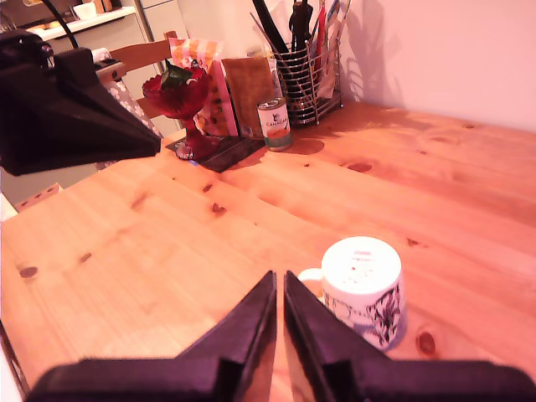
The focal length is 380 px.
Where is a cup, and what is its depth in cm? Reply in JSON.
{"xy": [360, 278], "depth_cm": 34.5}
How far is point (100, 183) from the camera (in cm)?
75.4
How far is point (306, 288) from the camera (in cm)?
11.2
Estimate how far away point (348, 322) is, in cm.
35.1
